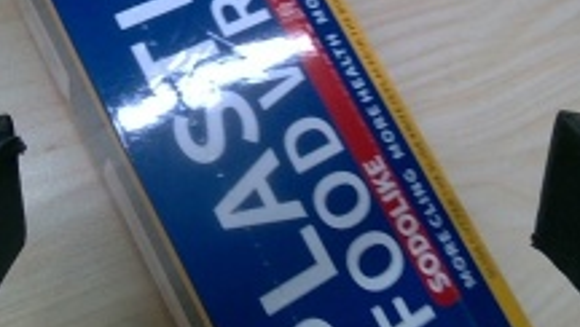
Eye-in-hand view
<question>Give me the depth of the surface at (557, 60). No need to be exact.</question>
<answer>20 cm</answer>
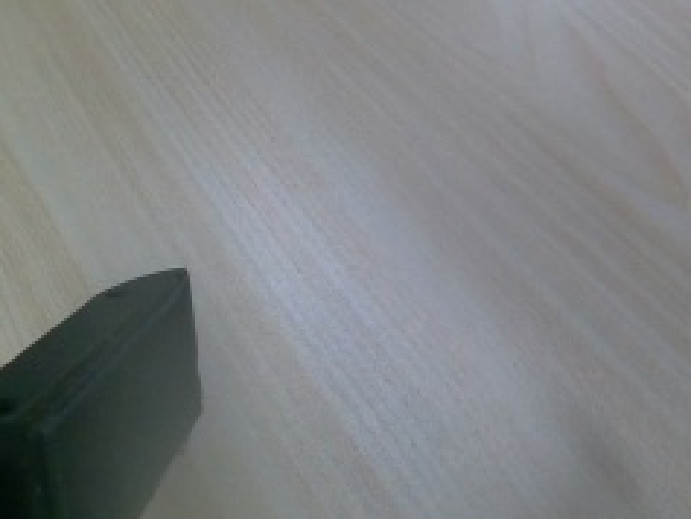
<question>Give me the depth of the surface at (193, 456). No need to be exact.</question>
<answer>13 cm</answer>
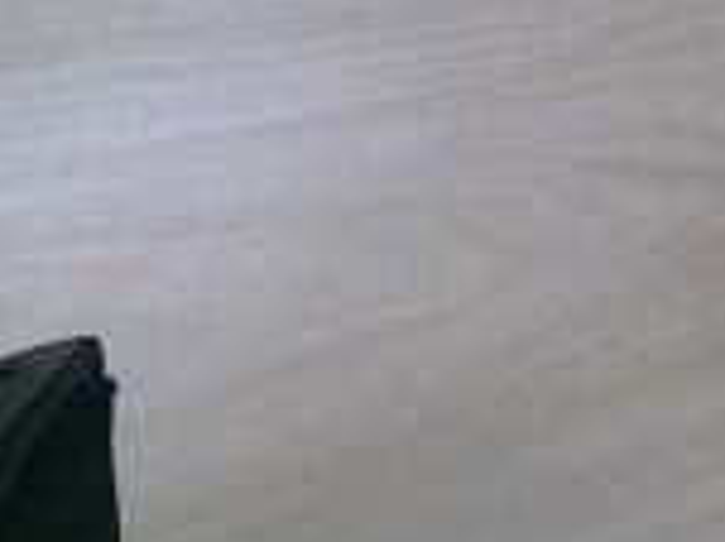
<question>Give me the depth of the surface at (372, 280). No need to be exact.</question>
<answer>31 cm</answer>
